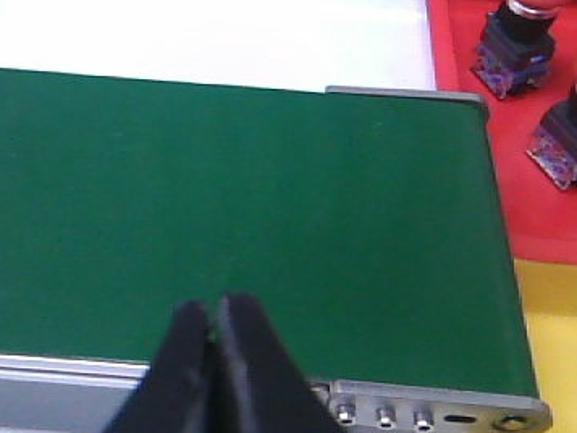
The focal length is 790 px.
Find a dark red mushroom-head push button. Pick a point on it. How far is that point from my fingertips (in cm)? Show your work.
Where the fingertips would meet: at (231, 361), depth: about 11.7 cm
Dark red mushroom-head push button: at (516, 44), depth: about 45.5 cm
Ahead = object depth - fingertip depth = 45.5 - 11.7 = 33.8 cm
Right of the fingertips: about 17.0 cm
Down from the fingertips: about -8.8 cm
Distance = sqrt(ahead^2 + right^2 + down^2) = sqrt(33.8^2 + 17.0^2 + (-8.8)^2) = 38.8 cm
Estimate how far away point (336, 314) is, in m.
0.312
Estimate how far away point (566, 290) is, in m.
0.379
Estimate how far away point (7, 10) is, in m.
0.527
